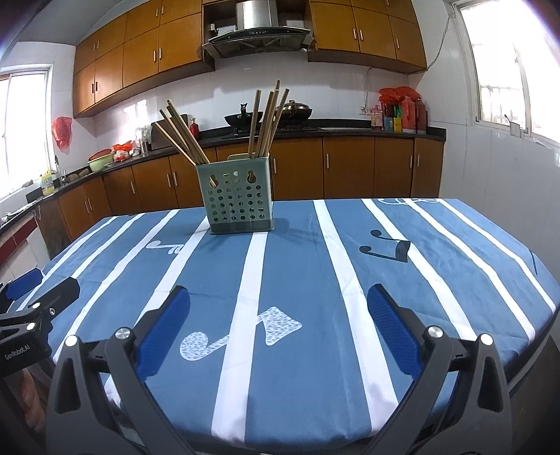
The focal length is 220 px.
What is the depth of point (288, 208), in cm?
52.0
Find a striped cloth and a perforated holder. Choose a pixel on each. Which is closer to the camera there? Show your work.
Striped cloth: at (312, 378), depth ≈ 15.9 cm
Perforated holder: at (236, 185), depth ≈ 37.8 cm
Compare the depths: 15.9 < 37.8
Closer to the camera: striped cloth
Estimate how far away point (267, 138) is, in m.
0.33
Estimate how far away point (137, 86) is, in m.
1.37
